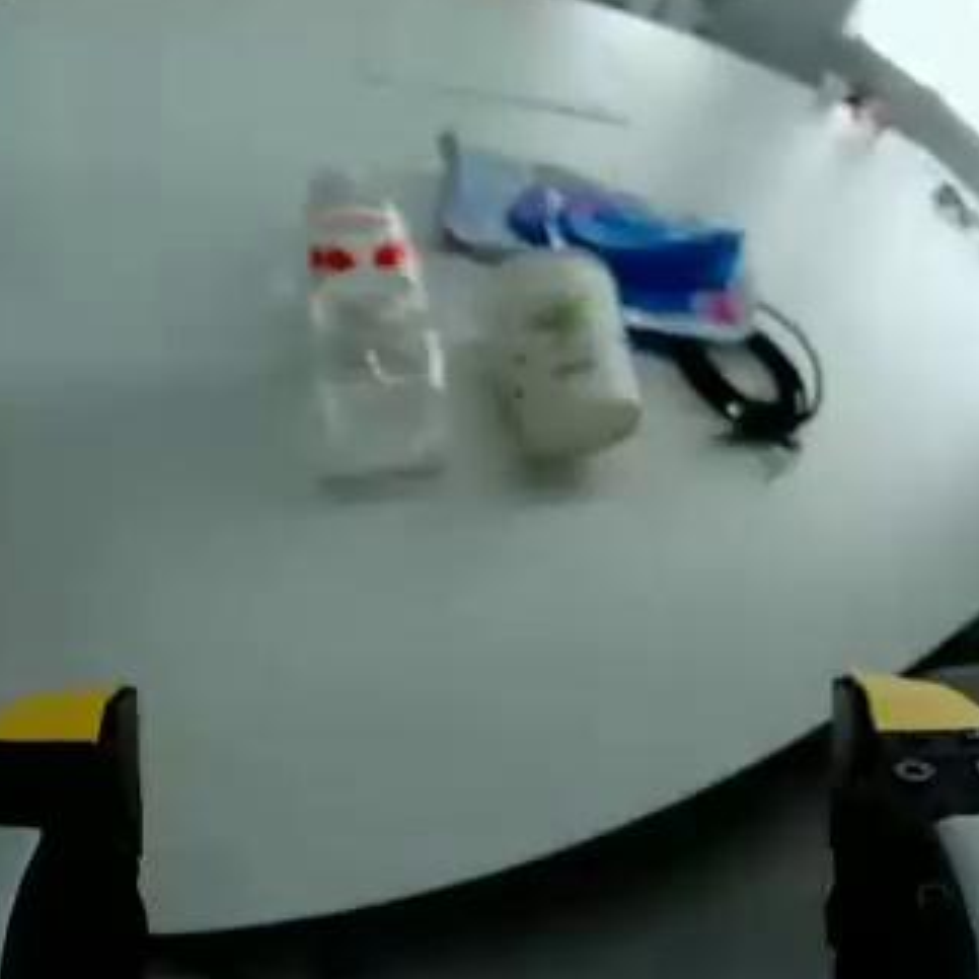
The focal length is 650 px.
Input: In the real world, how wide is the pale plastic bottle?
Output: 0.054m
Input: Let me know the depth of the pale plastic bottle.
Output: 0.277m
